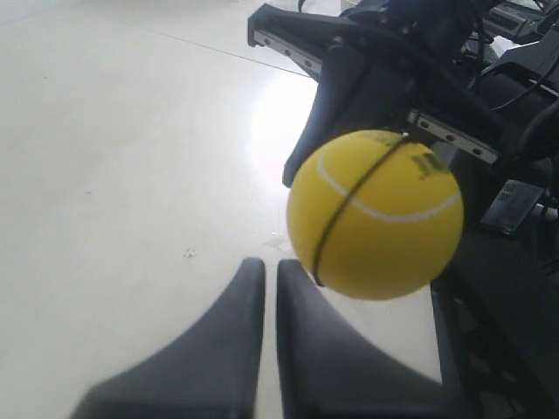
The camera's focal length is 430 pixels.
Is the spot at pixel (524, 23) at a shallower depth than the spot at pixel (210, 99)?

No.

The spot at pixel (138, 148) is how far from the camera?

19.8 inches.

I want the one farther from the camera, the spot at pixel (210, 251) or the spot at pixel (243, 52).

The spot at pixel (243, 52).

